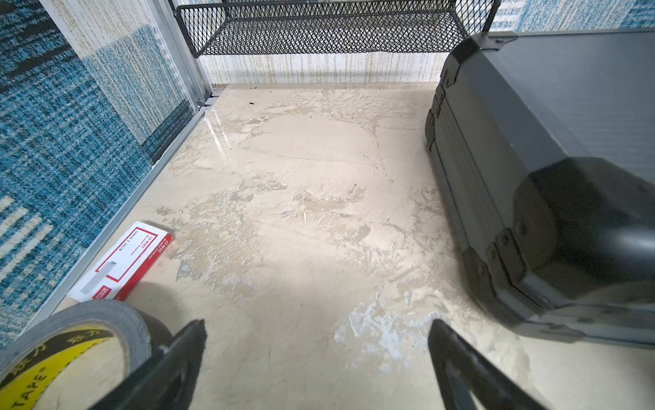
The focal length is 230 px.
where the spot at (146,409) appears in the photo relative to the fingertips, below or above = below
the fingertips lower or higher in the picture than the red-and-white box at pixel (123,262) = lower
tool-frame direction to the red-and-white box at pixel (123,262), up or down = down
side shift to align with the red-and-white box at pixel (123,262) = left by 16.1cm
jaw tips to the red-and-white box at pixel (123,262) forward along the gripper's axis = 8.5cm
